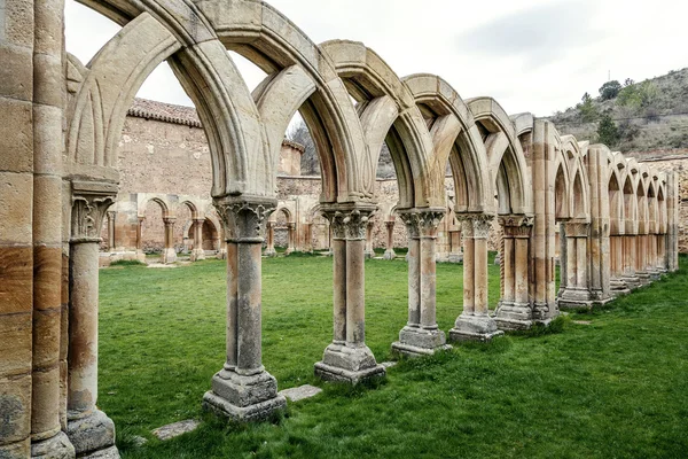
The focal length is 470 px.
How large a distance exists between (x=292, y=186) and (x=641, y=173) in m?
21.9

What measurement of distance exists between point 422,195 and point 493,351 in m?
2.54

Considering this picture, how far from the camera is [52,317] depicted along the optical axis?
273 centimetres

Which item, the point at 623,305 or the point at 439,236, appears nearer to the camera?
the point at 623,305

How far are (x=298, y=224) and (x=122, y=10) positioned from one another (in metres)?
24.4

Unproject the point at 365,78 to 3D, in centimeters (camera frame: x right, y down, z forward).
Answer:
(27, -189, 586)

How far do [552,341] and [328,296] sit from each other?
5844 millimetres

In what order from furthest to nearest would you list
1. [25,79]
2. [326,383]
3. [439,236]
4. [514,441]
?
1. [439,236]
2. [326,383]
3. [514,441]
4. [25,79]

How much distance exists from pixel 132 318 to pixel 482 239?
7020 mm

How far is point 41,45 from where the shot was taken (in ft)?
8.78

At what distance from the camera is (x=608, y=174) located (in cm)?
1184

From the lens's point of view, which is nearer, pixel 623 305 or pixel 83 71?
pixel 83 71

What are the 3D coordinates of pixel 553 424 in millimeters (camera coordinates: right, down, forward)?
(2017, 1873, 4500)

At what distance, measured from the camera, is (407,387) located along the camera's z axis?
215 inches

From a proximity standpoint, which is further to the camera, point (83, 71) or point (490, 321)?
point (490, 321)

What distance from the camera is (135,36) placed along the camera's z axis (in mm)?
3643

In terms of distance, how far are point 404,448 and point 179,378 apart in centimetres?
325

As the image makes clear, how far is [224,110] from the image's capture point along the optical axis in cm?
432

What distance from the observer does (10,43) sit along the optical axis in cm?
254

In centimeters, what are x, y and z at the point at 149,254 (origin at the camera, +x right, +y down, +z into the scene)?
(-1220, 155, 2931)

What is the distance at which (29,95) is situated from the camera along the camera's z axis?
8.56 feet

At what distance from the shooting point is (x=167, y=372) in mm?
6141

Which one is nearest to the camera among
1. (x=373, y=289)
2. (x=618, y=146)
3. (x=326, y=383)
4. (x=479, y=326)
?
(x=326, y=383)
